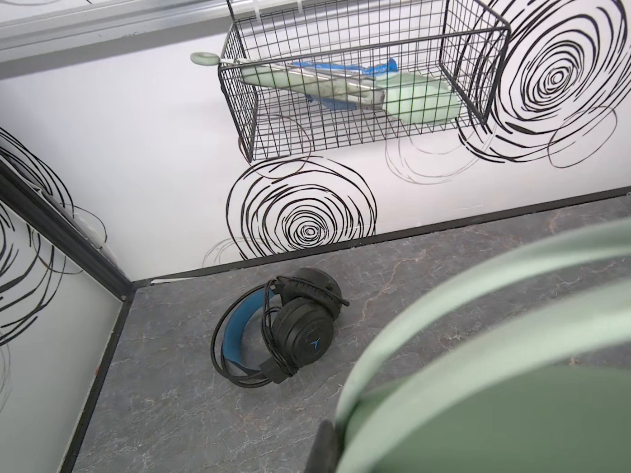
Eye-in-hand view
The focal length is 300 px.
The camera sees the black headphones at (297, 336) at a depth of 44.1 cm.
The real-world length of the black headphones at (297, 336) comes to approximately 25.5 cm.
